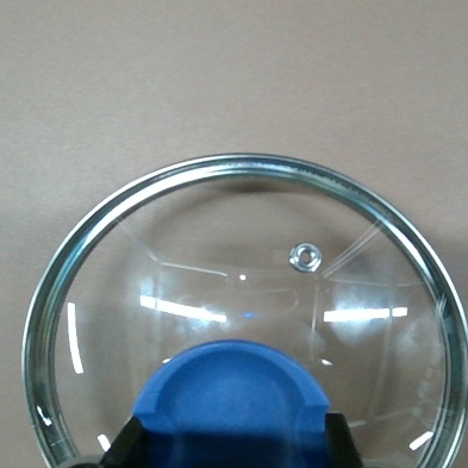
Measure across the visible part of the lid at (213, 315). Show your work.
Real span ≈ 17.6 cm
Edges: (32, 303), (467, 332)
Apparent span = √((467 − 32)² + (332 − 303)²) = 436 px
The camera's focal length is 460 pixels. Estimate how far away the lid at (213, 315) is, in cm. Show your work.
Depth = focal length × real span ÷ apparent span = 460 × 17.6 ÷ 436 = 18.6 cm
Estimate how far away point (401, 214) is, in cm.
19.1
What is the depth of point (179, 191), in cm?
20.2
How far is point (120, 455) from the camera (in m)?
0.13
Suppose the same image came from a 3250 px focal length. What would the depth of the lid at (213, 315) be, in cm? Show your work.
Depth = focal length × real span ÷ apparent span = 3250 × 17.6 ÷ 436 = 131.2 cm
